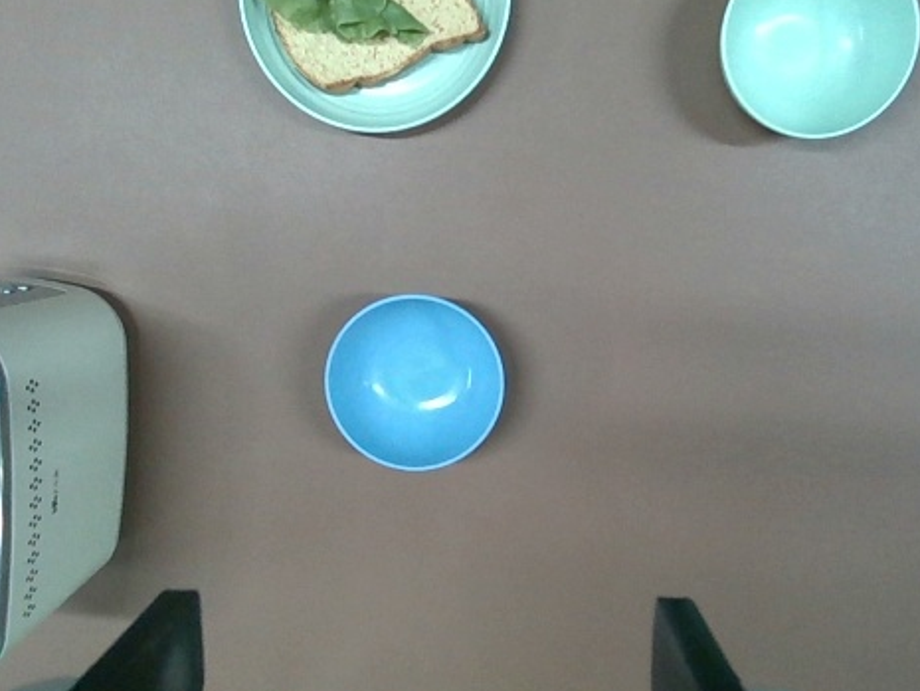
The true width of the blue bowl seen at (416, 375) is 14 centimeters.
